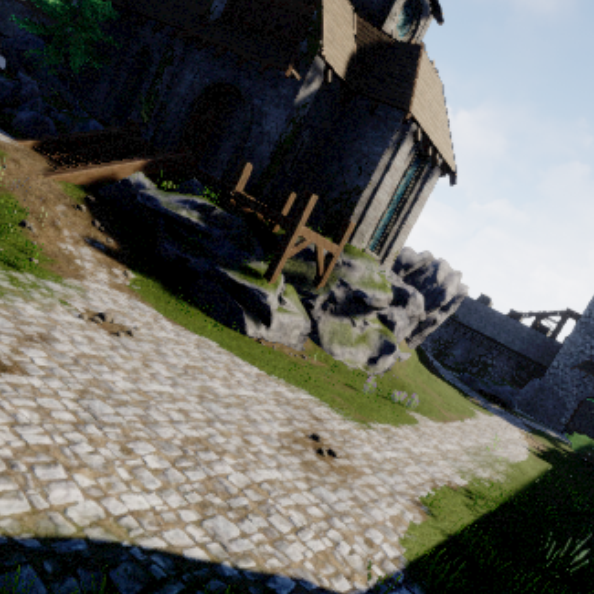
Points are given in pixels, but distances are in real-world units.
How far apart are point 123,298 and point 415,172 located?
55.4ft

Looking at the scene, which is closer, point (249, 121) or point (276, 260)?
point (276, 260)

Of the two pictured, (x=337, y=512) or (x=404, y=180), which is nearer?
(x=337, y=512)

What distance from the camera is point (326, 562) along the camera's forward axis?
7.56m

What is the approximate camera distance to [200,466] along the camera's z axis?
8264mm

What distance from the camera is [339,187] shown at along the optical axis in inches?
1018

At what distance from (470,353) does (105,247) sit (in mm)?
45401

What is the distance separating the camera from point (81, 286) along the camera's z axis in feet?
49.3

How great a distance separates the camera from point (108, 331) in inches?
489

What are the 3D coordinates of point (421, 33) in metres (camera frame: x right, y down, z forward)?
(6.02, -12.27, 30.20)

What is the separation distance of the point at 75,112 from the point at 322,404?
16263 millimetres

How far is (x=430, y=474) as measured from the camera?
45.4ft

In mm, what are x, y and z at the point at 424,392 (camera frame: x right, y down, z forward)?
(5844, 4435, 26069)

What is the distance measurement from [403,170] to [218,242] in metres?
10.6

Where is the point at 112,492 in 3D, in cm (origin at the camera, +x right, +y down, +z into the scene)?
(-217, 233, 667)

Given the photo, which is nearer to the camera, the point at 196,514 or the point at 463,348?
the point at 196,514

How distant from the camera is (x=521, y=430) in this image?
114ft

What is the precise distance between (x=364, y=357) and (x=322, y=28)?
12556 mm

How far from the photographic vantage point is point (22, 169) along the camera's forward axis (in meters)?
18.8

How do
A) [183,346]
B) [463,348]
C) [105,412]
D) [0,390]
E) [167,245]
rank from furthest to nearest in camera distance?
[463,348], [167,245], [183,346], [105,412], [0,390]

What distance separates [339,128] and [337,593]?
22193mm

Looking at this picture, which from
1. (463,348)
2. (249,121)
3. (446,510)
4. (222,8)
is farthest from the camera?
(463,348)

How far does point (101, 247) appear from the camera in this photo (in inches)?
723
